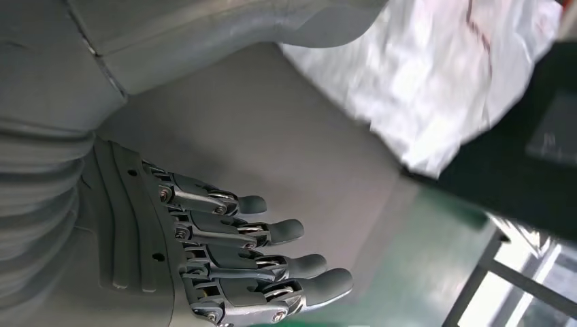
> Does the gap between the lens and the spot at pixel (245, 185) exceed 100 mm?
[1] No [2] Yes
2
